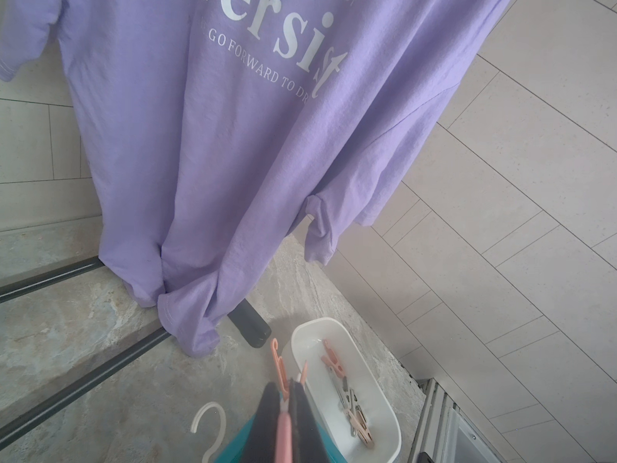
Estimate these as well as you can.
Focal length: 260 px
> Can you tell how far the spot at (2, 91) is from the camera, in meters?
I'd say 0.292 m.
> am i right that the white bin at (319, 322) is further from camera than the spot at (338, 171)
yes
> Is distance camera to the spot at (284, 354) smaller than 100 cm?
yes
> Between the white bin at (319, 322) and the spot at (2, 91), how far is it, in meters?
Best guess: 0.579 m.
